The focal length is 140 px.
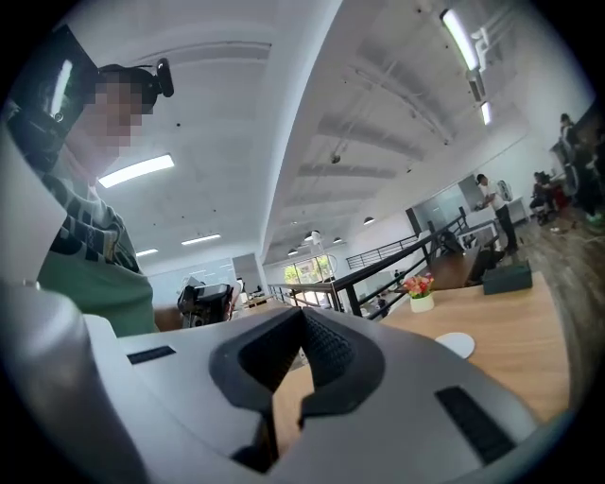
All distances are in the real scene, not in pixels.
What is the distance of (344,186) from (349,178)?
56.2 centimetres

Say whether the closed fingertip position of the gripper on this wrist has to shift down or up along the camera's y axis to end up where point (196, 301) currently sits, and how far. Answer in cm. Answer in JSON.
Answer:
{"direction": "down", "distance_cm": 8.6}

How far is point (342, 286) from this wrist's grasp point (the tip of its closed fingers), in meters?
1.005

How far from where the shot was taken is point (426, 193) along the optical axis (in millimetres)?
4561

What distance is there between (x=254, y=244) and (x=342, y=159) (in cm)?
426.7

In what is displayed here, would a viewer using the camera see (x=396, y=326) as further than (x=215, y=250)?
No

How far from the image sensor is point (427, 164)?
13.745ft

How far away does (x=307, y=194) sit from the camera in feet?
16.337

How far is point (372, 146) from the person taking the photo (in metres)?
3.367

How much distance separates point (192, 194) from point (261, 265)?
10.895 ft

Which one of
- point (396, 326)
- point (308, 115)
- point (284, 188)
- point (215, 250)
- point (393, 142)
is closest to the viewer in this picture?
point (396, 326)

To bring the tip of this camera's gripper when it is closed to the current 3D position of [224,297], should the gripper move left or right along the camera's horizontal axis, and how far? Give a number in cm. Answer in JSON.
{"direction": "left", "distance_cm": 16.4}

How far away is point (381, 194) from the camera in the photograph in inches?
247.57

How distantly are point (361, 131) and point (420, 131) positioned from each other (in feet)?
6.648

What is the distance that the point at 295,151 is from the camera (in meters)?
1.144

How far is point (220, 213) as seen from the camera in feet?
14.239

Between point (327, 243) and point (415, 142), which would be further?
point (327, 243)

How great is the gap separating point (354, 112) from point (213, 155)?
9.420 feet

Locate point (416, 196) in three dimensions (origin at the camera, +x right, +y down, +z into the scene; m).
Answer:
(4.750, -1.849, 4.975)

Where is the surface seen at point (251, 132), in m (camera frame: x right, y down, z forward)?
(-0.933, -1.945, 2.158)

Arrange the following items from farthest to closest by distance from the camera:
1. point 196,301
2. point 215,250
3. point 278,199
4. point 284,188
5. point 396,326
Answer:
1. point 215,250
2. point 278,199
3. point 284,188
4. point 396,326
5. point 196,301

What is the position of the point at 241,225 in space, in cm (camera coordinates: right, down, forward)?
(-246.7, -58.3, 543.1)

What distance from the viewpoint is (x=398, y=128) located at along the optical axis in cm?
265.6

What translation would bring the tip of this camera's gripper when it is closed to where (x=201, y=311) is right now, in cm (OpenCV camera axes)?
(-23.0, 11.4, 16.7)

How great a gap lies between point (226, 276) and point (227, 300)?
17.522ft

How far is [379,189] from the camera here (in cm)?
635.9
